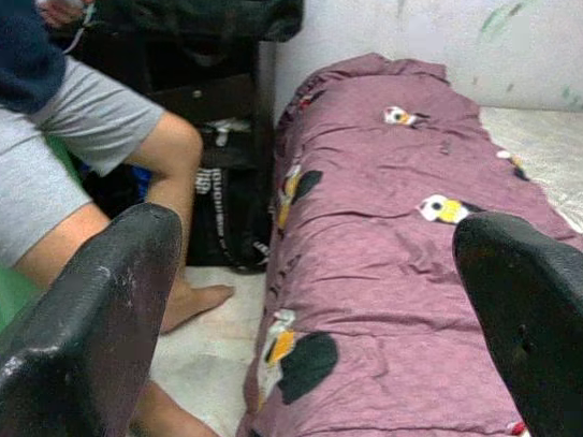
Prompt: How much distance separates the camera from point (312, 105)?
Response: 121.8 centimeters

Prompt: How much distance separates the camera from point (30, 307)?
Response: 6.1 centimeters

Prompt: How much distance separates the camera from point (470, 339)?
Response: 52.9 centimeters

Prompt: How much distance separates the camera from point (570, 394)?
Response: 6.5 centimeters

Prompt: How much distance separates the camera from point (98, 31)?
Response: 102.1 centimeters

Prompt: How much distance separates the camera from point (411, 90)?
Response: 125.7 centimeters

